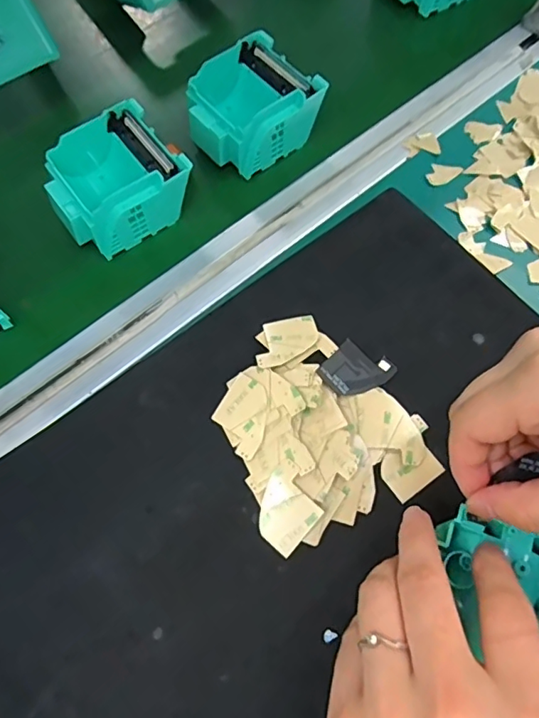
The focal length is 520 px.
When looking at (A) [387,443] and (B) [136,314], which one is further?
(B) [136,314]

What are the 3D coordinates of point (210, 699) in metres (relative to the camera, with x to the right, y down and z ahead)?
(-0.026, 0.151, 0.231)

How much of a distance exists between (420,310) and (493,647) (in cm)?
18.4

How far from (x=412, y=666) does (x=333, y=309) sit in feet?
0.614

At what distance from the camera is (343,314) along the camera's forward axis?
30.4 cm

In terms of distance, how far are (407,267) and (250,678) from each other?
0.237 m

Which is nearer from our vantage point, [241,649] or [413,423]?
[241,649]

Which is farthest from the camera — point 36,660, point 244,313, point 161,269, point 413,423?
point 161,269

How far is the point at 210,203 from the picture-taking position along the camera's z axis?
0.362 metres

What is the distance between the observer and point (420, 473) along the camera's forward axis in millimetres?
268

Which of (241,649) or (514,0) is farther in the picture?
(514,0)

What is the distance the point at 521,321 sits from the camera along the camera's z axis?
30.4cm

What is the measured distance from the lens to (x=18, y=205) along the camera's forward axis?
0.356m

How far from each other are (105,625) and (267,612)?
2.99 inches

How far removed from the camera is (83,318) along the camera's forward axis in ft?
1.072

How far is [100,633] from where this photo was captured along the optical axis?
24.1 cm

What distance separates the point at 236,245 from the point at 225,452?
14.0 centimetres

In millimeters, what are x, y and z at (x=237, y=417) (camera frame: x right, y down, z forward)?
(-17, 31, 276)

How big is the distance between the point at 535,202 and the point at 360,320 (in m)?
0.155

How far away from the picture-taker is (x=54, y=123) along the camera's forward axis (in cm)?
38.7

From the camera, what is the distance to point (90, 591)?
24.9cm

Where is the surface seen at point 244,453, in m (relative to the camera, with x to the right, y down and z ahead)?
(-0.013, 0.049, 0.270)

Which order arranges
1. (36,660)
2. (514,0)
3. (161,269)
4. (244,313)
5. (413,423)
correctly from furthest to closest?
1. (514,0)
2. (161,269)
3. (244,313)
4. (413,423)
5. (36,660)
